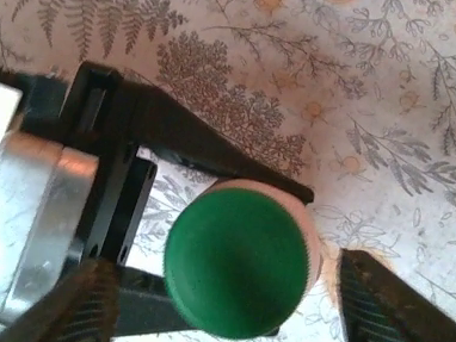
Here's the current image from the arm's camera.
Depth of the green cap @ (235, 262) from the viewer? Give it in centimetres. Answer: 12.3
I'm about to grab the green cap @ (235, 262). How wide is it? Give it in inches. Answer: 1.5
